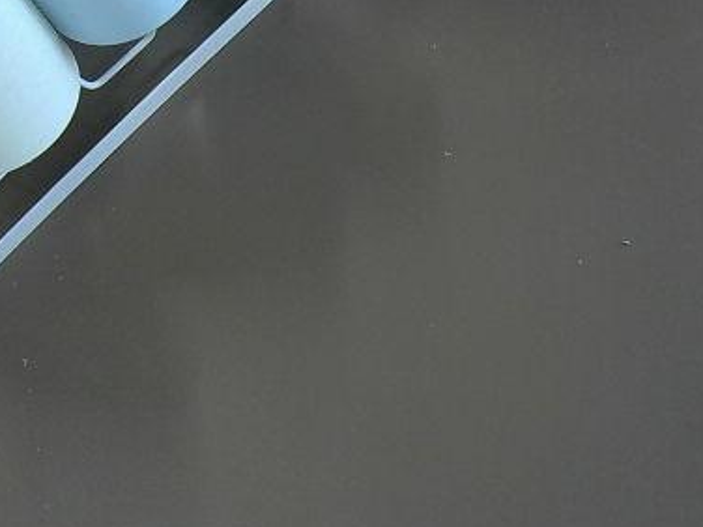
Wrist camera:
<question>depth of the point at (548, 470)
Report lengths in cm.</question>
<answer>It's roughly 37.9 centimeters from the lens.</answer>
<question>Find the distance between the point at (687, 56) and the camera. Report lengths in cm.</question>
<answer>That's 39.2 centimeters.</answer>
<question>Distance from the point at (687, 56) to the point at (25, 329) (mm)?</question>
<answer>Best guess: 338 millimeters.</answer>
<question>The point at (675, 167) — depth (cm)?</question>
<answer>It's 38.7 centimeters away.</answer>
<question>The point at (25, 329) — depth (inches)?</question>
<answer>Roughly 16.8 inches.</answer>
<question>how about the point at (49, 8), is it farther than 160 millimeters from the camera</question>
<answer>Yep.</answer>
